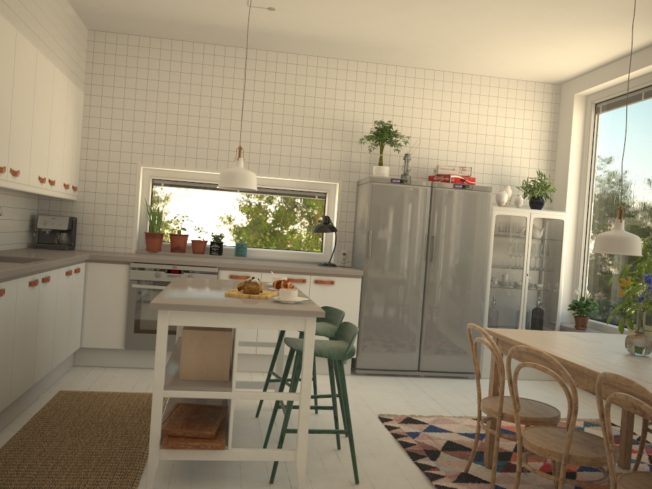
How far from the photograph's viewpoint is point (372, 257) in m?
5.26

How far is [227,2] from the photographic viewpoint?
445 centimetres

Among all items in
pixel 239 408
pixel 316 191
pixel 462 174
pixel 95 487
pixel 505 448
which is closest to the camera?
pixel 95 487

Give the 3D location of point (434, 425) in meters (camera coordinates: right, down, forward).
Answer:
(0.71, 1.20, 3.96)

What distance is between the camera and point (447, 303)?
538 centimetres

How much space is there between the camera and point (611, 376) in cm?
201

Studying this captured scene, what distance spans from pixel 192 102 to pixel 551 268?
144 inches

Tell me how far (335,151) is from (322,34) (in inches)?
44.2

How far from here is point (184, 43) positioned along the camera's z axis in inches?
214

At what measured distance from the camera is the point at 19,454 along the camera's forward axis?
2986 millimetres

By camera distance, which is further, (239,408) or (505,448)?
(239,408)

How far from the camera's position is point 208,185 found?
569cm

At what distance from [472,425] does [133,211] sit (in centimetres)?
341

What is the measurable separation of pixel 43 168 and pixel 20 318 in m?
1.39

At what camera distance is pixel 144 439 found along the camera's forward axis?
3.32 m

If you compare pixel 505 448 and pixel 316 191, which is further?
pixel 316 191

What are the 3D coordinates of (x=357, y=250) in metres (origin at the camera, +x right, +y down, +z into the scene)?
(0.29, 0.06, 5.54)

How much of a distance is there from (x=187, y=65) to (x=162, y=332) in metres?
3.46

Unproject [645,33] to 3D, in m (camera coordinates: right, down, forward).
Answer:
(2.40, -1.59, 4.52)

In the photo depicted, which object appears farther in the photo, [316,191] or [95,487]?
[316,191]

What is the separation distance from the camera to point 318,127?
5.67 m

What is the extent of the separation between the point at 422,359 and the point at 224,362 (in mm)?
2856

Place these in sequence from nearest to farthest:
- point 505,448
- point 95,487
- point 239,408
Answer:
point 95,487 → point 505,448 → point 239,408
